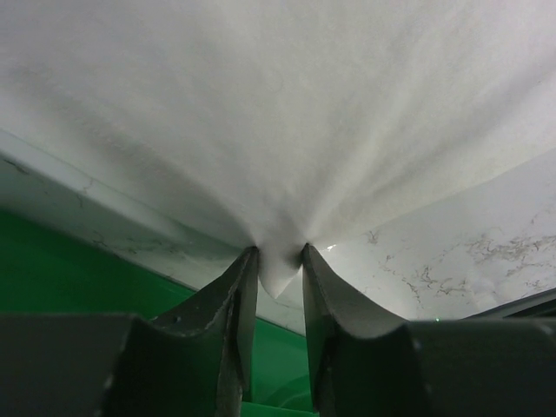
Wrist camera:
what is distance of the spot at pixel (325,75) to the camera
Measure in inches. about 3.6 in
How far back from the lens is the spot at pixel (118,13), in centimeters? about 7.6 cm
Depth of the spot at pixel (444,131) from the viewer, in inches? about 4.4 in
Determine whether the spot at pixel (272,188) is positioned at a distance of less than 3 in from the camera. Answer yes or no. no
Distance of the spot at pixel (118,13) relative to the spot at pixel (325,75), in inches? about 2.0 in
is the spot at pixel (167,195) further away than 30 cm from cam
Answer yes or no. no
